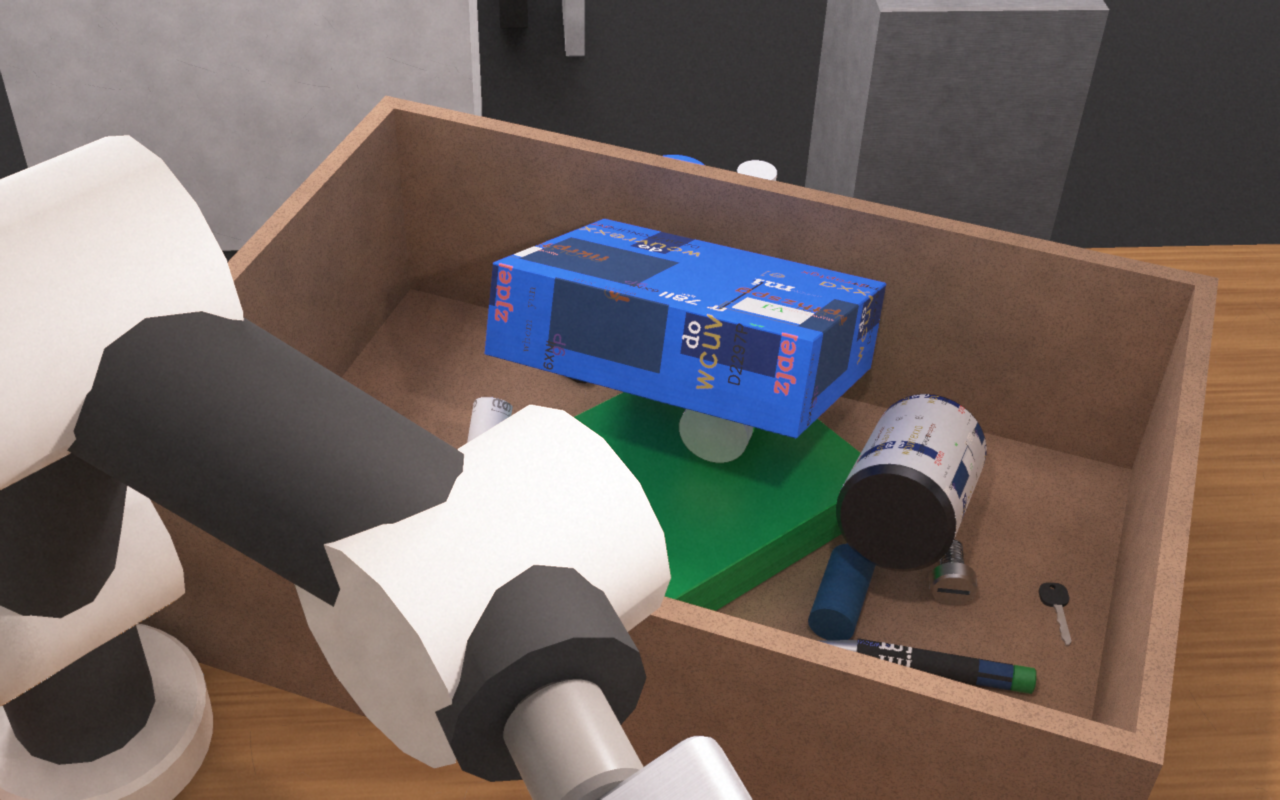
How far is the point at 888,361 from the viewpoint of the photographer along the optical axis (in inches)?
43.45

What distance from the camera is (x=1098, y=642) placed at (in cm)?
97.0

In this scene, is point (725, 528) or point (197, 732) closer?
point (197, 732)

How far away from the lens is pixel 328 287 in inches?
42.58

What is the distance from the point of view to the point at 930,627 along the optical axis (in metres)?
0.976

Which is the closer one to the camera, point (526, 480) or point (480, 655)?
point (480, 655)

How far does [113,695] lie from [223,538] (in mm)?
303

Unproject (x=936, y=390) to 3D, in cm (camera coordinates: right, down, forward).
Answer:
(21.6, -0.7, 110.5)

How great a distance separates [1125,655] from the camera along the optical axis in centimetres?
83.6

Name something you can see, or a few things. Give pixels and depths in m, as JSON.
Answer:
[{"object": "marker", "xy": [948, 665], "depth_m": 0.934}, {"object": "box", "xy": [686, 323], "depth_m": 0.886}]

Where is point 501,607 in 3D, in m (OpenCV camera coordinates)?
(-0.050, 0.075, 0.550)

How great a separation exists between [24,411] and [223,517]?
80 mm

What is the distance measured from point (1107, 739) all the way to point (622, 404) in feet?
1.477

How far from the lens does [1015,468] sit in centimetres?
108.8

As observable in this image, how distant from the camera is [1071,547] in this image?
1032 millimetres

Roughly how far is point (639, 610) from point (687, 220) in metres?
0.520

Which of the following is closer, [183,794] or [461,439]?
[183,794]

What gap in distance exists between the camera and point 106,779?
0.836m
